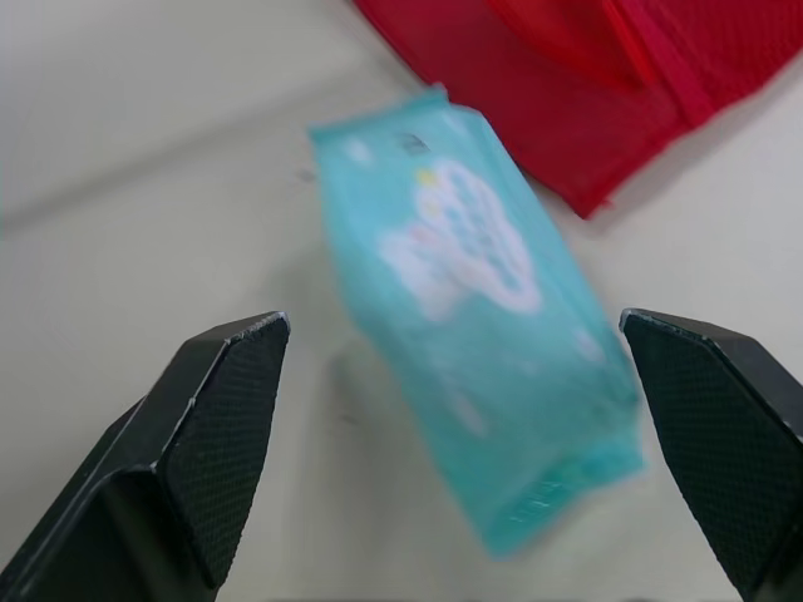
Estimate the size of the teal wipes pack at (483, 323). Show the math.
Physical size: about 9.7 cm
Edges: (364, 116), (582, 495)
Size in the image = sqrt((582 - 364)^2 + (495 - 116)^2) = 437 px
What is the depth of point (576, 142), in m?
0.14
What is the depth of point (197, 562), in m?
0.06
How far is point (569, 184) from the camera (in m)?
0.13
